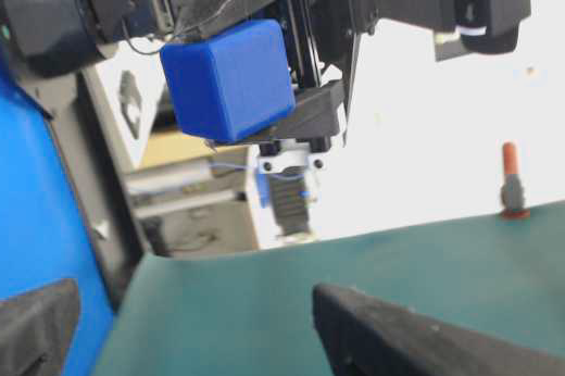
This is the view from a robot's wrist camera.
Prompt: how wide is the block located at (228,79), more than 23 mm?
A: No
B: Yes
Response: B

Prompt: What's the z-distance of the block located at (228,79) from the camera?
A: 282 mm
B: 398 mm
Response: A

